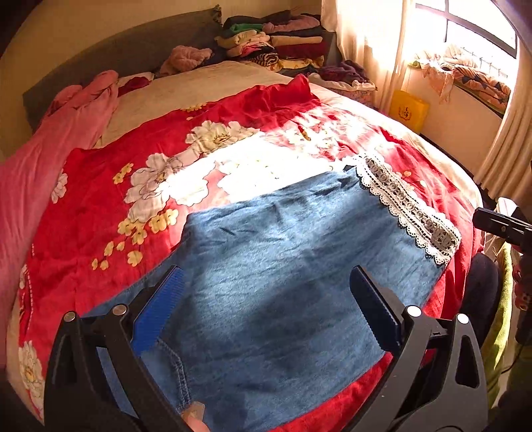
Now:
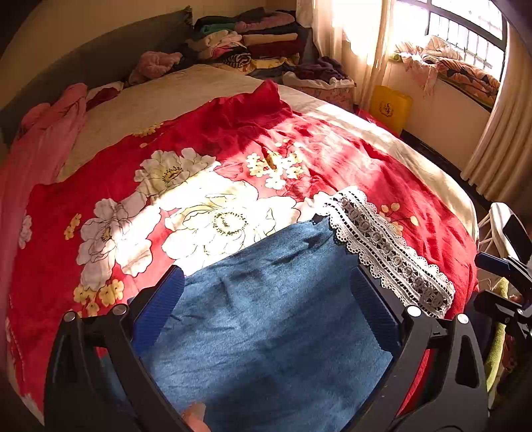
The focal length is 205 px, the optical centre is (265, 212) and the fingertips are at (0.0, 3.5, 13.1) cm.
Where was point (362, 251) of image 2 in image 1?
[382, 194]
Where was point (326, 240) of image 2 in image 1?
[354, 184]
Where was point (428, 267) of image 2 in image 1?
[436, 213]
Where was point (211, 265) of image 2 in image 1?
[264, 194]
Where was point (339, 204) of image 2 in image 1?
[363, 160]
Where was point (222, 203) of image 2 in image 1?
[268, 159]
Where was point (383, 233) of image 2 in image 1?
[398, 184]
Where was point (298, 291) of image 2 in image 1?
[335, 215]
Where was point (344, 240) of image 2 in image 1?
[367, 185]
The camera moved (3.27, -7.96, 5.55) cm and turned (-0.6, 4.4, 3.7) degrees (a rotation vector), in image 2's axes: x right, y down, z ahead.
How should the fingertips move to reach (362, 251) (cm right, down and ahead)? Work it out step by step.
In image 1: (382, 194)
Lens distortion: too large to triangulate
Depth ≈ 20.5 cm
Right of the camera ≈ 10.6 cm
Down from the camera ≈ 4.3 cm
Offset = (right, down, depth) - fingertips = (10.6, 4.3, 20.5) - (0.0, 3.5, 13.1) = (10.6, 0.8, 7.4) cm
Is that point where the fingertips would close? no
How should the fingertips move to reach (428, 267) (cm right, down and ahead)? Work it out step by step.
In image 1: (436, 213)
Lens distortion: too large to triangulate
Depth ≈ 17.8 cm
Right of the camera ≈ 19.2 cm
Down from the camera ≈ 6.5 cm
Offset = (right, down, depth) - fingertips = (19.2, 6.5, 17.8) - (0.0, 3.5, 13.1) = (19.2, 3.0, 4.7) cm
Is that point where the fingertips would close? no
